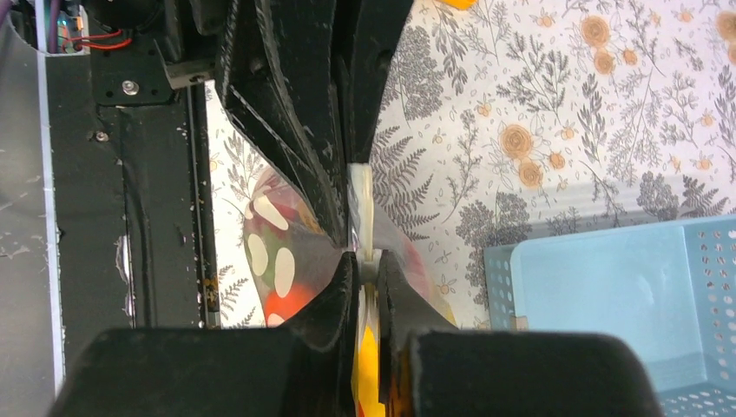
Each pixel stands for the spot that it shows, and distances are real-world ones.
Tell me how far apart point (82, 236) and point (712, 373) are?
2.300 ft

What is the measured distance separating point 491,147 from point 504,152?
0.017m

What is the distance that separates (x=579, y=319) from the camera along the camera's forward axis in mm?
426

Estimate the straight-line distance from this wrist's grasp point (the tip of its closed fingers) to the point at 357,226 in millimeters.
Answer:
14

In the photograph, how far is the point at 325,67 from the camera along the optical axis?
0.113 metres

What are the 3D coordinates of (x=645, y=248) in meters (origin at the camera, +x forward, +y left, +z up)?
(0.447, -0.329, -0.043)

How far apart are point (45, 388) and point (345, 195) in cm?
37.7

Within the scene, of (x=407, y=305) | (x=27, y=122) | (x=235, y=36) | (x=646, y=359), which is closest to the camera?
(x=407, y=305)

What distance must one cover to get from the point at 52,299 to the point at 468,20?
513 mm

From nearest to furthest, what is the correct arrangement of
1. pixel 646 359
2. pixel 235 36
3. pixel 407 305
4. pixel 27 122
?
pixel 407 305, pixel 235 36, pixel 27 122, pixel 646 359

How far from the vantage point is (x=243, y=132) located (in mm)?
161

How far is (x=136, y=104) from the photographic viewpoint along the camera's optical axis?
14.25 inches

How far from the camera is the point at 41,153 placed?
34.8 cm

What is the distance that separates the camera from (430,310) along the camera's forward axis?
0.287 feet

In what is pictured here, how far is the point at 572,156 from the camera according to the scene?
1.451ft

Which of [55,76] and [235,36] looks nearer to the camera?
[235,36]

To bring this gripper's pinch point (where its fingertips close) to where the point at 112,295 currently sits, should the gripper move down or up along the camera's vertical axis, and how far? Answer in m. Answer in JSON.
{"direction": "down", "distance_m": 0.059}

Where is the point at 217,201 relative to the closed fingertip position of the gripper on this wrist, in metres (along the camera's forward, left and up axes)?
(0.224, 0.153, 0.029)

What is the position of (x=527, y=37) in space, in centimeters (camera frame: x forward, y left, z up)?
(44.4, -18.6, 20.8)

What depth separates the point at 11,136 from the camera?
1.133 feet

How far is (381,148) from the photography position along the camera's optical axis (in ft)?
1.328

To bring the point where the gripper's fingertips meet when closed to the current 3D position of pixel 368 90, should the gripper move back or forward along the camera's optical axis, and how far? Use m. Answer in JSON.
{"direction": "back", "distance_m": 0.021}

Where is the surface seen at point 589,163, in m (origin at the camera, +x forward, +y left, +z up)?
(0.446, -0.261, 0.059)

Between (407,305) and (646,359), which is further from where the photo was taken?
(646,359)

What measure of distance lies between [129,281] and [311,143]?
1.039 feet

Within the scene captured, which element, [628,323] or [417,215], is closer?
[417,215]

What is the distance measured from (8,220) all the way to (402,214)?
370 mm
